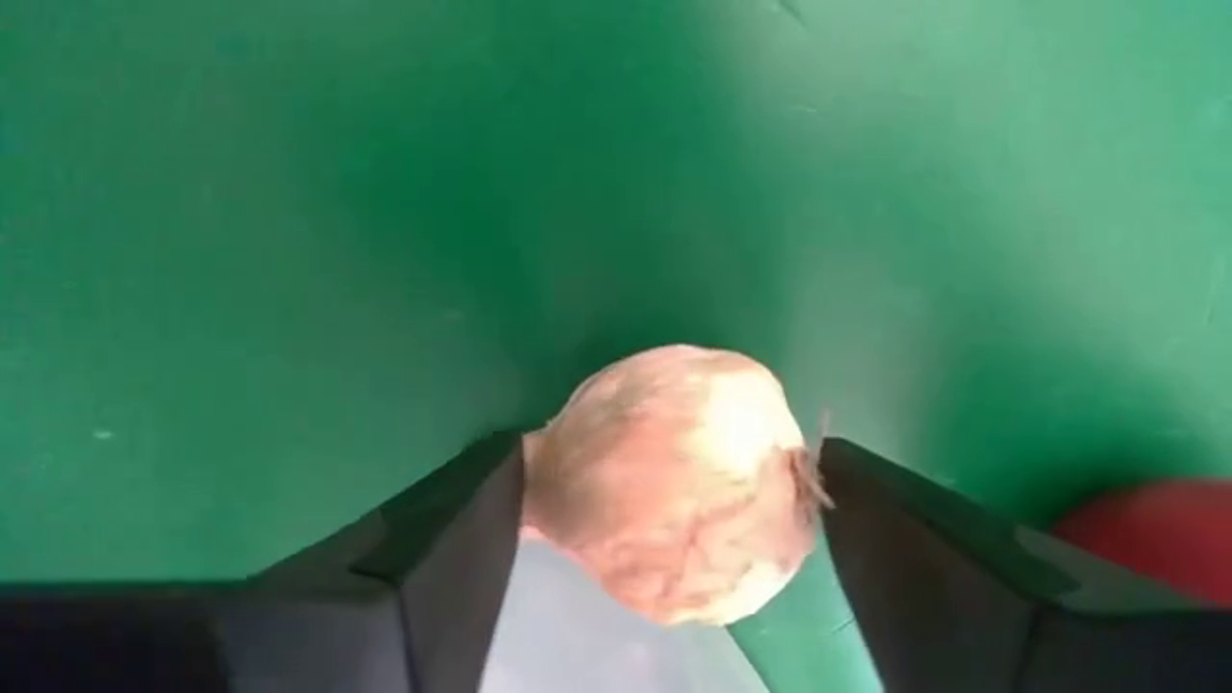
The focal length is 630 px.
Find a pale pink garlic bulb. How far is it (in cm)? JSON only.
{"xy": [678, 497], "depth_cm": 9.6}
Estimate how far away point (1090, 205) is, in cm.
10.4
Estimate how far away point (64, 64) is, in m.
0.091
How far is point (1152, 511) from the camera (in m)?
0.116
